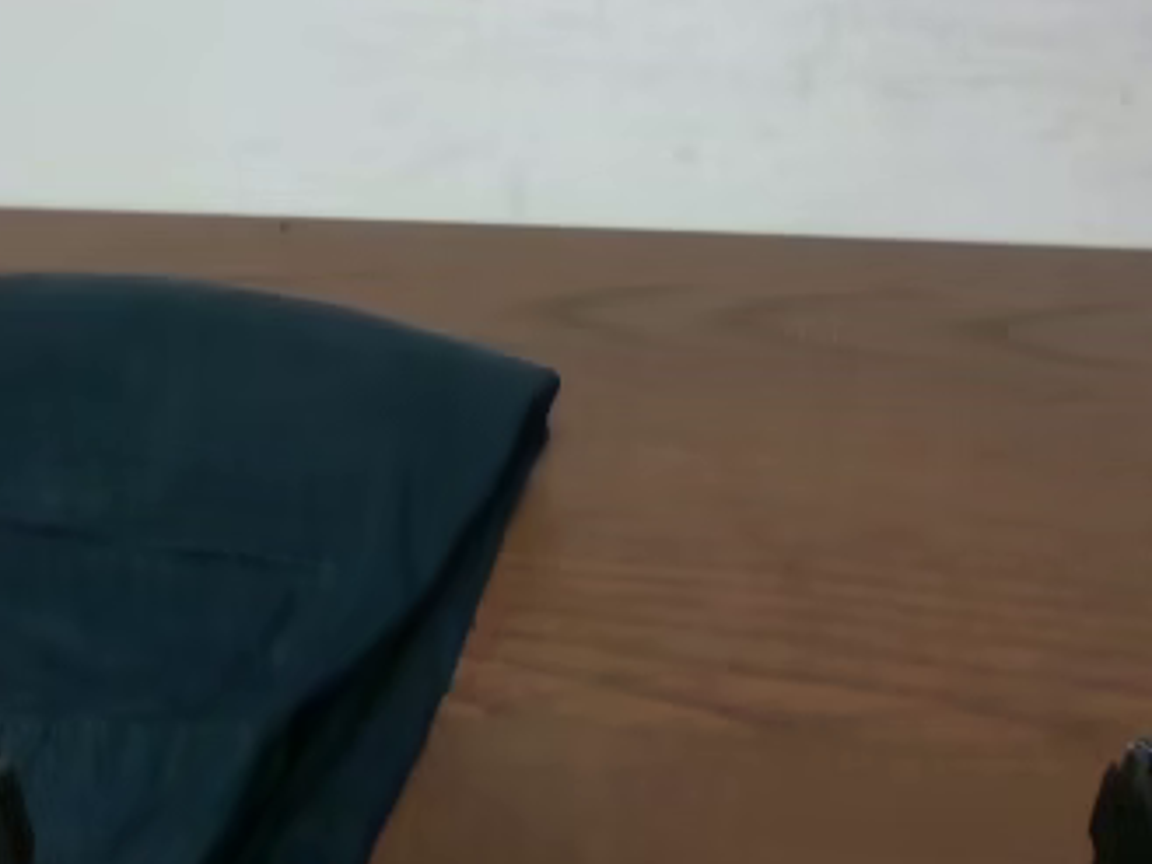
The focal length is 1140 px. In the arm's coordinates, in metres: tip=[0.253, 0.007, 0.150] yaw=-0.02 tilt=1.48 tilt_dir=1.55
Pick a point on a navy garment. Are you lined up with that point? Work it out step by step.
Navy garment: pixel (64, 519)
Spot straight below the gripper: below the image
Gap right in the image ≈ -0.138 m
Gap up in the image ≈ 0.190 m
Image right, in the arm's axes = (cos(yaw), sin(yaw)) = (cos(-0.02), sin(-0.02)) = (1.000, -0.020)
Image up, in the arm's axes = (-sin(yaw), cos(yaw)) = (0.020, 1.000)
Move = gap right × image right + gap up × image up = -0.138 × (1.000, -0.020) + 0.190 × (0.020, 1.000) = (-0.134, 0.193) m
New position = tip + move = (0.253, 0.007) + (-0.134, 0.193) = (0.119, 0.200) m
Length of the move = √((-0.134)² + 0.193²) = 0.235 m
Lined up (within 0.02 m)? 0.235 ≥ 0.02, so no
